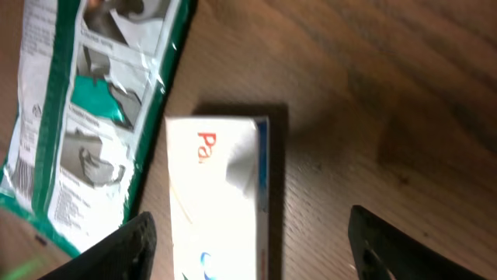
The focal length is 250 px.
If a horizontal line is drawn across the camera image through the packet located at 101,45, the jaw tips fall below it.
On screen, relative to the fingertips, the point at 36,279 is lower.
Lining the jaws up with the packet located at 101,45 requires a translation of 9 cm to the left and 6 cm up.
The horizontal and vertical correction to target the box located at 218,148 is 1 cm to the left and 2 cm up.
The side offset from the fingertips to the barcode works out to 17 cm to the left.
